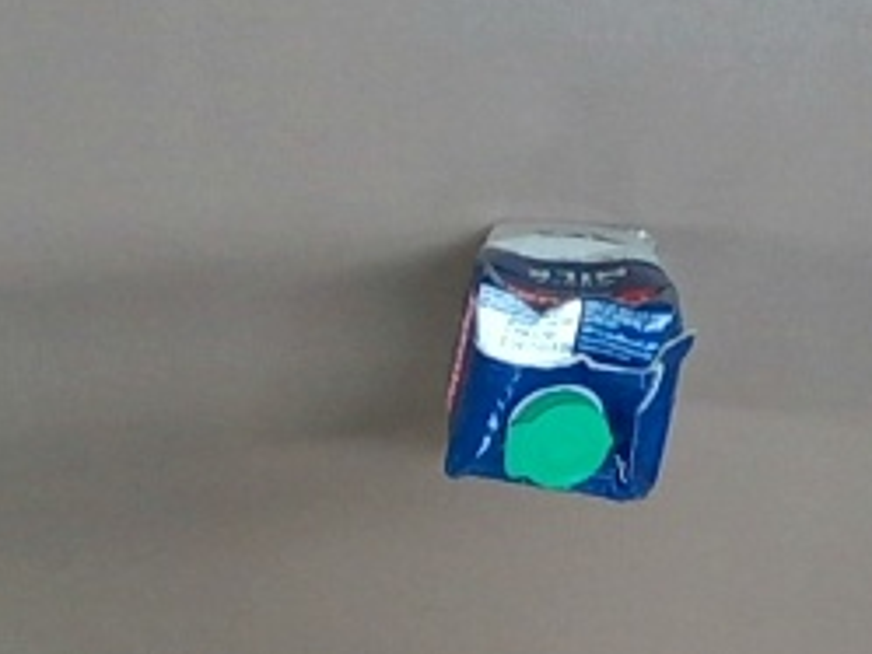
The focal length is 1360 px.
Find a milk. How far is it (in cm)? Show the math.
Pixel: (565, 375)
Edge pixels: (460, 340), (678, 374)
Span in pixels = sqrt((678 - 460)^2 + (374 - 340)^2) = 221 px
Physical span ≈ 7.0 cm
Distance from the camera = focal length * physical span / span in pixels = 1360 * 7.0 / 221 = 43.1 cm
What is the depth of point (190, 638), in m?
0.648
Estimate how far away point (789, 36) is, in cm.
60.8
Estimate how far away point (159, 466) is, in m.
0.634
